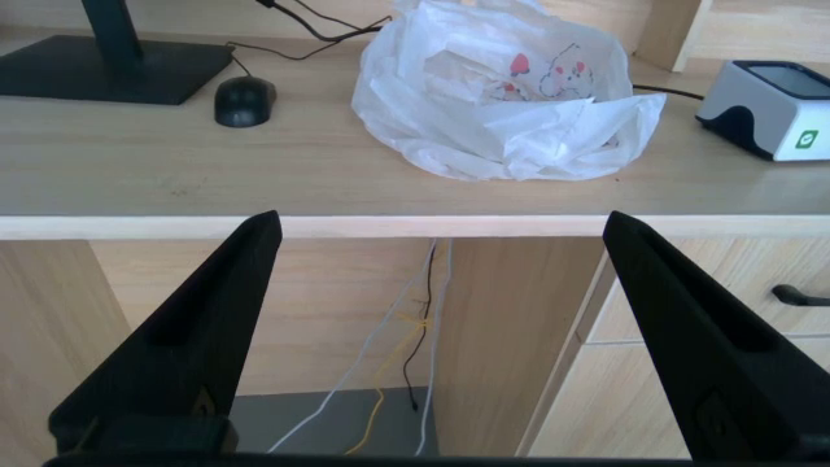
(1) Is the black mouse at (247, 95) positioned on the right or on the left of the bag at (534, 117), as seen in the image?
a) right b) left
Solution: b
(2) Okay, so there's the bag at (534, 117). Is the black mouse at (247, 95) farther from the camera than that, or closer?
a) farther b) closer
Solution: a
(3) Does the black mouse at (247, 95) measure less than 30 mm in width?
a) Yes b) No
Solution: b
